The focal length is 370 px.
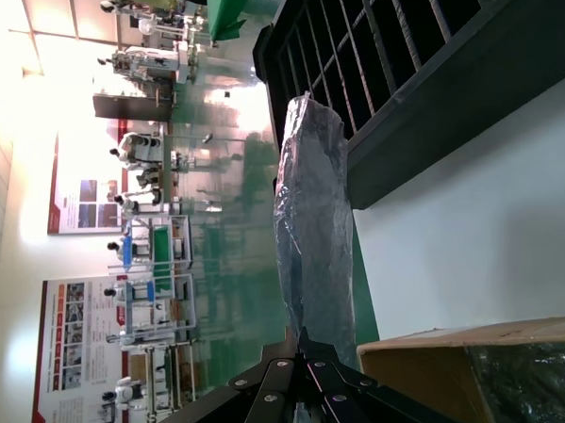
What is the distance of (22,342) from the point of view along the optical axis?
5809mm

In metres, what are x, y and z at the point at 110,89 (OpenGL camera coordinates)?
(-3.026, 2.145, -6.437)

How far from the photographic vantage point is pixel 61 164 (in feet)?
21.480

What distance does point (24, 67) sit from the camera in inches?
255.01

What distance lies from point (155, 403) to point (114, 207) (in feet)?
10.975

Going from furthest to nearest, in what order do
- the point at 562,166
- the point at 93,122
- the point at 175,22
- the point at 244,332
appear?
the point at 93,122 > the point at 175,22 > the point at 244,332 > the point at 562,166

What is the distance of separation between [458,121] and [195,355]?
247.86 inches

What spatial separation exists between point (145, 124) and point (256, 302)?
4997 millimetres

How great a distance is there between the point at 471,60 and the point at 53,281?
23.545ft

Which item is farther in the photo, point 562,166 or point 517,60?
point 562,166

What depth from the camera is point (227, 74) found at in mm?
4296

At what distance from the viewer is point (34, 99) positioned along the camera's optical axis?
660.2 cm

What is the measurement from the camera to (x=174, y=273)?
6.064 meters

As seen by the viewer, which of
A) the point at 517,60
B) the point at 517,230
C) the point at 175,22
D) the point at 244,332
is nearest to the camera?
the point at 517,60

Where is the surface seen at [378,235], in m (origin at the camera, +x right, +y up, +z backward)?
(0.157, -0.040, -0.605)

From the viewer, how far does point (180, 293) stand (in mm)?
6085

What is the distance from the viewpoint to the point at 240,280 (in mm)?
4039

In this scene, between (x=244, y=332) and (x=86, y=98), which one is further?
(x=86, y=98)

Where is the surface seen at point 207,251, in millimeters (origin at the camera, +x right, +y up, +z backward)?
(-1097, -575, -5406)

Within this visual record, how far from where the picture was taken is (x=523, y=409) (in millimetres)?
371

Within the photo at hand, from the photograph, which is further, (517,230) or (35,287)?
(35,287)

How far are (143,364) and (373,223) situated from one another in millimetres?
6159

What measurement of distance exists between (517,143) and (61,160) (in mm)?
7516
